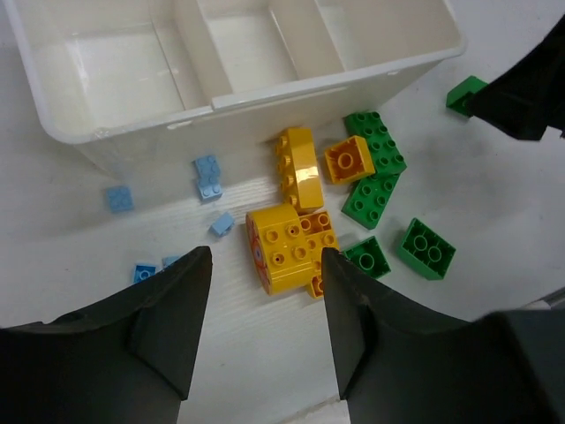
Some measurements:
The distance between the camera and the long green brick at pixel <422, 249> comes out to 291 millimetres.
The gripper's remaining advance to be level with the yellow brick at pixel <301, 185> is 101 millimetres.
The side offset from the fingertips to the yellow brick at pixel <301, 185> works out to 19 millimetres to the right.
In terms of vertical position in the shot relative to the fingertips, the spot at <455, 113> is further up.
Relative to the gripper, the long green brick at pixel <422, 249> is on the right.
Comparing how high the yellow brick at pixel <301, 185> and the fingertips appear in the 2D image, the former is higher.
